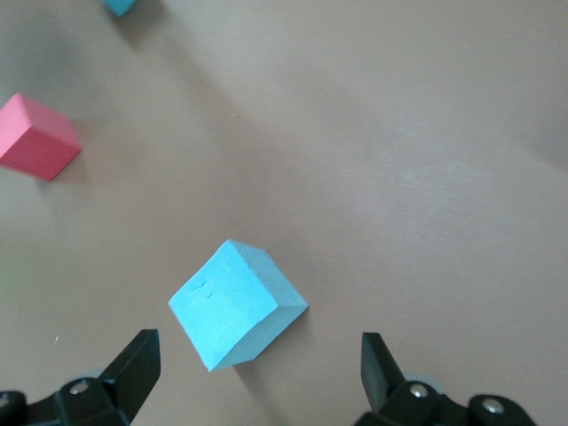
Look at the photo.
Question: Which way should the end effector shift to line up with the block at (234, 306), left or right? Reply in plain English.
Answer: With the gripper as reference, the block at (234, 306) sits to the left.

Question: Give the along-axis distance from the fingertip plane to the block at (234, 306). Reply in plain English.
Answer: The axial distance from the jaws to the block at (234, 306) is 58 mm.

